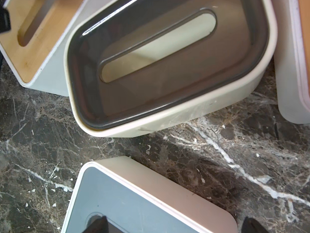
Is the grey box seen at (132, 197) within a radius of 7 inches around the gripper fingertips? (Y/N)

Y

